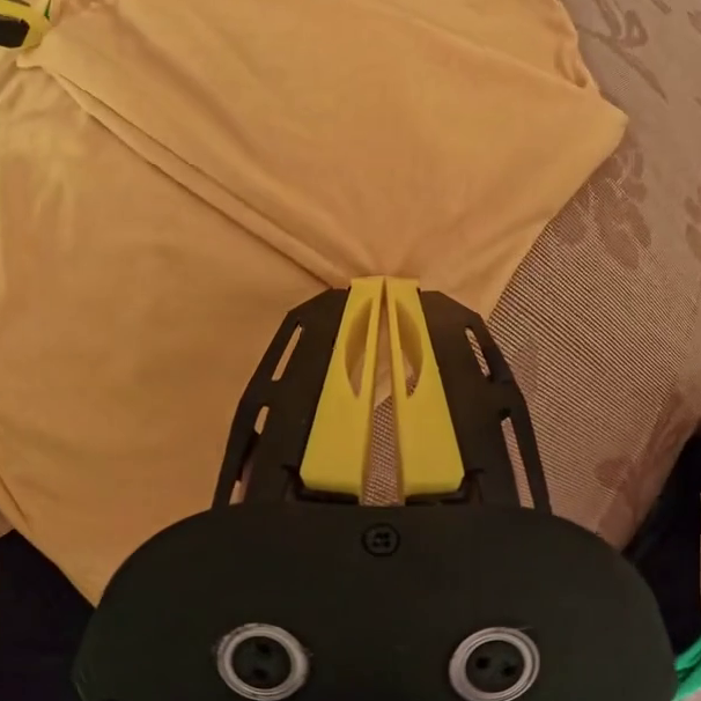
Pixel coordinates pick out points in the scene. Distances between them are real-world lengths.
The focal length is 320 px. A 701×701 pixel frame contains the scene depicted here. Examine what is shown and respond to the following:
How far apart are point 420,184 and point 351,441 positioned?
0.447ft

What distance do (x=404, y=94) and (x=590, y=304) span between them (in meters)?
0.177

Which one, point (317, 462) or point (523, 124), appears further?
point (523, 124)

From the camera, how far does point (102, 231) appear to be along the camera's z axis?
13.7 cm

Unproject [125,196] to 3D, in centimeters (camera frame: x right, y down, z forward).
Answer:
(-12.2, -7.5, 13.6)

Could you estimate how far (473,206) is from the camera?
0.154 meters

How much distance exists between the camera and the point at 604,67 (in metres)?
0.146

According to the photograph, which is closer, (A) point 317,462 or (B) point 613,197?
(A) point 317,462

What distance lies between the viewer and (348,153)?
145 mm

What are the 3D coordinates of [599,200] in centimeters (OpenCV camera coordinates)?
(17.2, -9.6, 16.5)

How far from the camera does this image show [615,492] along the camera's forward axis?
0.205 meters

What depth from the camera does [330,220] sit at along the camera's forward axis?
0.492 feet

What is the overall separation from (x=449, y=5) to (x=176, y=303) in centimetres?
26.6

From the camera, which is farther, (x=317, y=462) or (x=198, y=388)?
(x=198, y=388)

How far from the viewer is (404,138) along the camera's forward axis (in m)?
0.146

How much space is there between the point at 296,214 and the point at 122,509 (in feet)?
0.634

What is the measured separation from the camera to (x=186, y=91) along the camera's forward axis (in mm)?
128

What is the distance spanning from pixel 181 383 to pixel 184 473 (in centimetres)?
4.9

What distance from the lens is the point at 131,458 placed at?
154 millimetres

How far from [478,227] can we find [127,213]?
7.43 inches

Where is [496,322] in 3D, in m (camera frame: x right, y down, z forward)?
(0.083, -0.014, 0.172)
